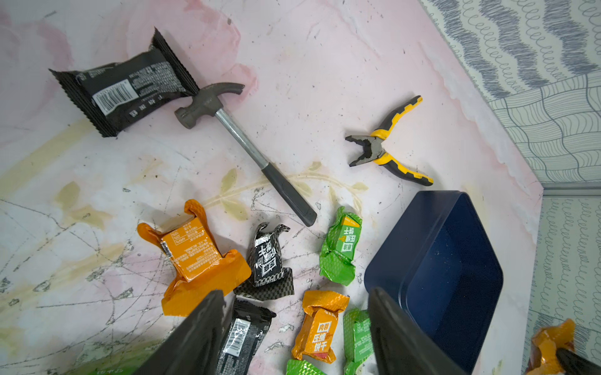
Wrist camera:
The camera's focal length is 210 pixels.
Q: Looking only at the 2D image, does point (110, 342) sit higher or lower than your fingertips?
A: Point (110, 342) is lower in the 2D image.
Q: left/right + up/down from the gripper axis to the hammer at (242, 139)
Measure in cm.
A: The gripper should go 5.2cm to the left and 3.1cm up.
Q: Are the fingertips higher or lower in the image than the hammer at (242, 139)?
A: In the image, the fingertips appear lower than the hammer at (242, 139).
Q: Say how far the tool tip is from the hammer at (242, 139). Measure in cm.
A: Estimated at 14.9cm.
